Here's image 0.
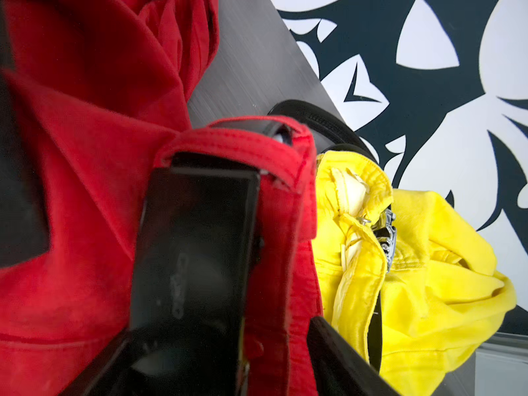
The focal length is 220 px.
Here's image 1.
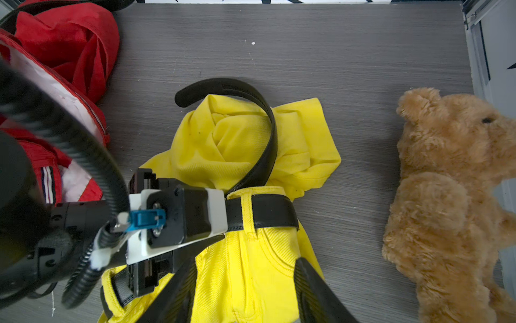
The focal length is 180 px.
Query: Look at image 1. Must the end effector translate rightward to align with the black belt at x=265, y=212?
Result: Yes
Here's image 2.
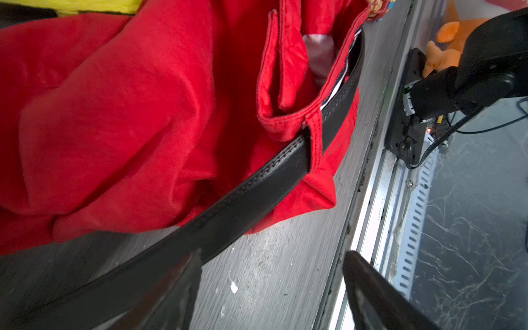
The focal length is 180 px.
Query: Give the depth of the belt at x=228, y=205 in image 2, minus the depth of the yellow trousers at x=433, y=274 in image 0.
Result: -18.3 centimetres
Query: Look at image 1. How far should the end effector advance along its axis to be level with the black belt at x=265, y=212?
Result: 8.1 centimetres
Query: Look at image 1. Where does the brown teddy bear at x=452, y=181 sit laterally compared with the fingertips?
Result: 21.5 centimetres to the right
